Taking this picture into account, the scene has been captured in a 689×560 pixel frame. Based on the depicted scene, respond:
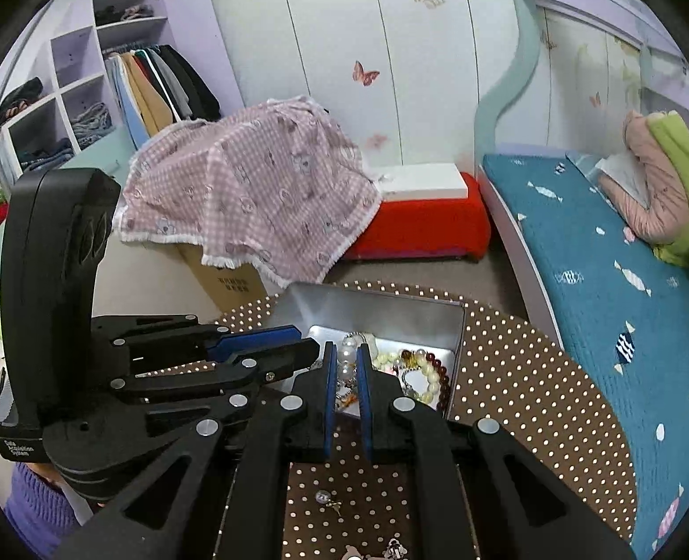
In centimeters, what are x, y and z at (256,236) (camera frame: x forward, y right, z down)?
(73.5, -24.6, -12.3)

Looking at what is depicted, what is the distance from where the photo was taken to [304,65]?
97.2 cm

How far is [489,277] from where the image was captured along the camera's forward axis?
3.790 feet

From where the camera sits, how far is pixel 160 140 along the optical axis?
0.78m

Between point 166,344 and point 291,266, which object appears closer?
point 166,344

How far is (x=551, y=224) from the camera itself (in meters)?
0.71

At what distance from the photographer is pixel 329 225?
1106 mm

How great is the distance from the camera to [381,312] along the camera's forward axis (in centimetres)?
21.5

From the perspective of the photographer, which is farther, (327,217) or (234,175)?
(327,217)

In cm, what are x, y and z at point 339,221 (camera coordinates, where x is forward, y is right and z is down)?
(111.6, -2.1, -24.3)

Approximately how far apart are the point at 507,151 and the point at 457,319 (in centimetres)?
134.0

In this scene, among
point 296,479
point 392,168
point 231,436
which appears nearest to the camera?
point 231,436

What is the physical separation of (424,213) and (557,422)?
1.02 metres

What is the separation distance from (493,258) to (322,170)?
0.92m

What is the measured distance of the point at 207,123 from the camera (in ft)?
3.28

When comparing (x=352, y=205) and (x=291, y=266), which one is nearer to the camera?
(x=291, y=266)

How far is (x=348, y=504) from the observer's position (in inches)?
5.88

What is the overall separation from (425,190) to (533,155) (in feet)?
2.28

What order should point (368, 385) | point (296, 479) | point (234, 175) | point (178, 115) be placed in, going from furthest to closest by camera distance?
point (178, 115)
point (234, 175)
point (296, 479)
point (368, 385)

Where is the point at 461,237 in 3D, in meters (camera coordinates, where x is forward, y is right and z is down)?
(1.130, 0.518, -0.191)

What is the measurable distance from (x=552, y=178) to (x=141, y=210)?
1.64 meters

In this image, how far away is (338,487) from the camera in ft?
0.53

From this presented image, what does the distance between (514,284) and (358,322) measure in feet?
3.78
